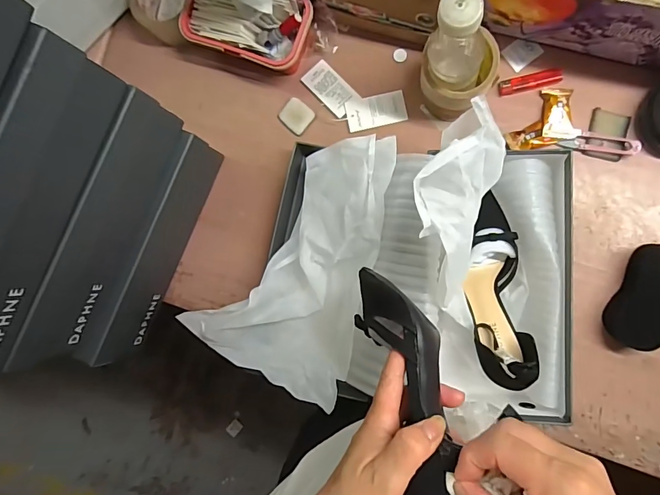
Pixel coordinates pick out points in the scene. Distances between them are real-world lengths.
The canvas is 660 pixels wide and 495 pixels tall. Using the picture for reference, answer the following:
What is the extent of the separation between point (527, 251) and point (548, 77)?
0.234 metres

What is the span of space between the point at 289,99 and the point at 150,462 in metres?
1.210

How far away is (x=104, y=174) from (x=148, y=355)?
99.6 centimetres

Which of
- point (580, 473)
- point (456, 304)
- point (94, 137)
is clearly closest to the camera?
point (580, 473)

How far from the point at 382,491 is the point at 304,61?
52.8cm

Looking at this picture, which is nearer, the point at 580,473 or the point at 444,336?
the point at 580,473

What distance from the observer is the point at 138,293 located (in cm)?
54.9

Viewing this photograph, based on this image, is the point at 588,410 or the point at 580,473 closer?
the point at 580,473

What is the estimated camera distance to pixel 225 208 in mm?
601

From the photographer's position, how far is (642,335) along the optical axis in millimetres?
462

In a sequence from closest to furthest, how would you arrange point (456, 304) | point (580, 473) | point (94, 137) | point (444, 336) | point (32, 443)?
point (580, 473) → point (94, 137) → point (456, 304) → point (444, 336) → point (32, 443)

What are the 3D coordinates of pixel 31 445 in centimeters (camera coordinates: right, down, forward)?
(-95.0, 63.4, 143.8)

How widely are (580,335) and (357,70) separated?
456mm

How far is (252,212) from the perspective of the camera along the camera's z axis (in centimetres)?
59.3

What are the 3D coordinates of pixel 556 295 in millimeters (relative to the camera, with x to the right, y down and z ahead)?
(251, 53, 439)

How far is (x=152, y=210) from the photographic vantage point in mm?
523

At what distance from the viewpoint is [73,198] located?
16.24 inches

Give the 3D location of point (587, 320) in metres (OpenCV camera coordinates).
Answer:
(0.328, 0.093, 0.504)

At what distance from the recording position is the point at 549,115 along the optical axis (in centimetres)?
50.7

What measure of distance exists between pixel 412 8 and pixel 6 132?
424 mm

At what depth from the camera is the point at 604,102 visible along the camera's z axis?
1.644 ft

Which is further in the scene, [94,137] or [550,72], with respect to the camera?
[550,72]

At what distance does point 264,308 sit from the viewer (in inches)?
20.17
